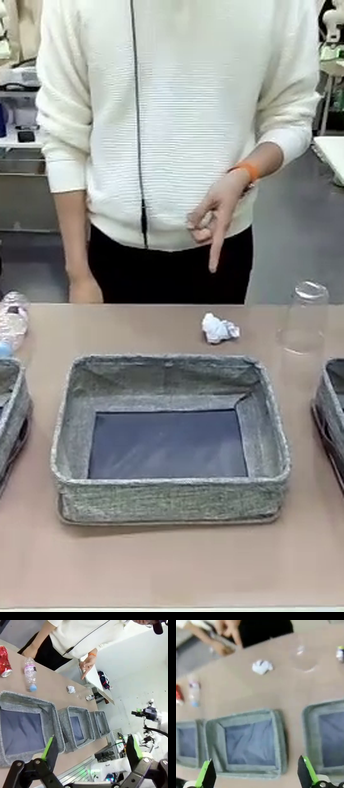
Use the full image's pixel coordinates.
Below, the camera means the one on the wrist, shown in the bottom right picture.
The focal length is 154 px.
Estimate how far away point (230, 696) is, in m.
0.628
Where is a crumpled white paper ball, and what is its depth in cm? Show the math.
Pixel: (262, 666)
Edges: (251, 667), (273, 667)
Size in pixels = 273 - 251 = 22 px
Real size ≈ 7.6 cm
Distance from the camera = focal length · real size / size in pixels = 154 · 7.6 / 22 = 53.2 cm
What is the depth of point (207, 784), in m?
0.114
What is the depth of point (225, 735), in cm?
62.4
